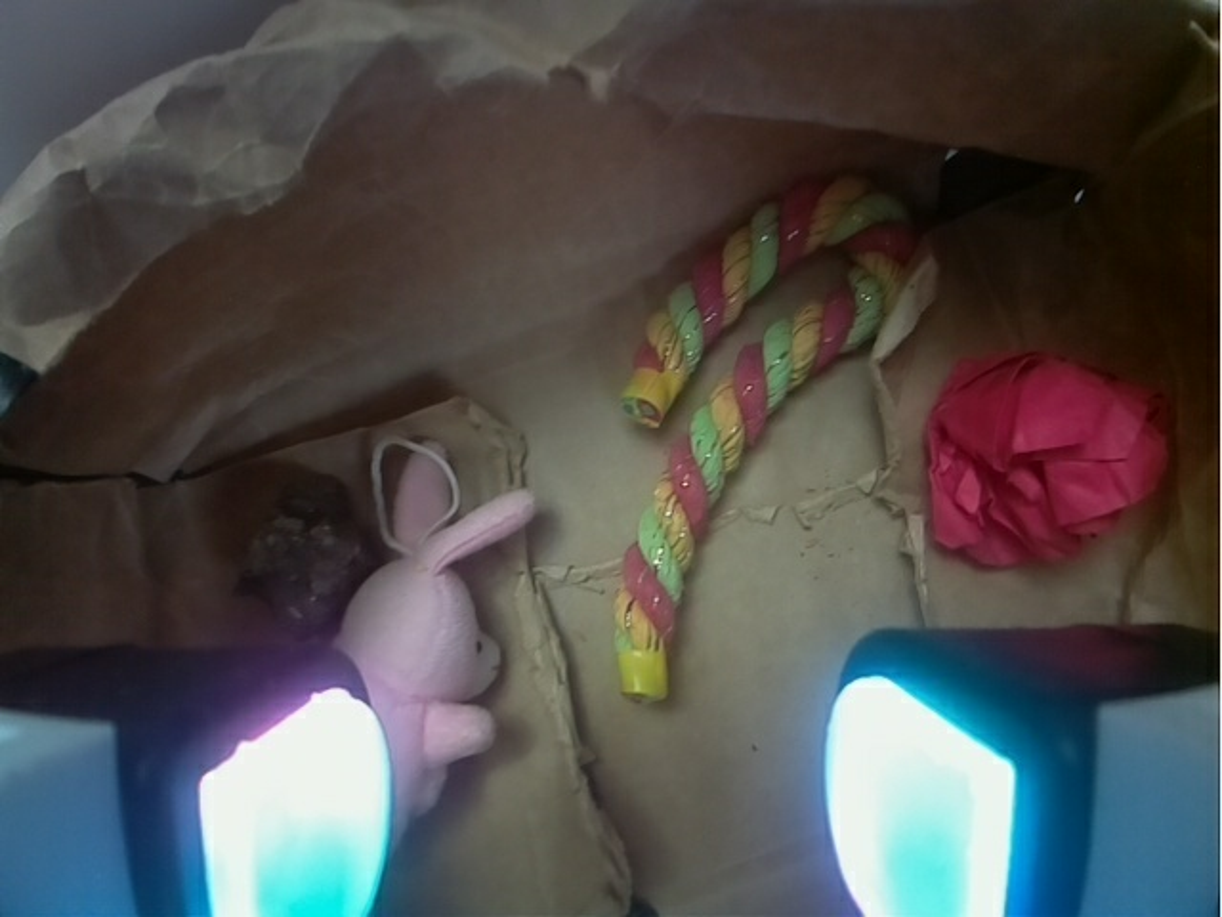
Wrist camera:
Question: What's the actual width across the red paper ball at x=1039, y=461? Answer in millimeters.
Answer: Roughly 53 millimeters

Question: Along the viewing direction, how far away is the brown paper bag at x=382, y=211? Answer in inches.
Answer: Roughly 5.3 inches

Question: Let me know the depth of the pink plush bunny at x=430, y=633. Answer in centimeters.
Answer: Roughly 15.4 centimeters

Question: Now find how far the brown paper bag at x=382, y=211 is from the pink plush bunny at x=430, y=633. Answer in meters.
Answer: Roughly 0.098 meters

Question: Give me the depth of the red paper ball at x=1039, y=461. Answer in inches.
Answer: Roughly 5.5 inches

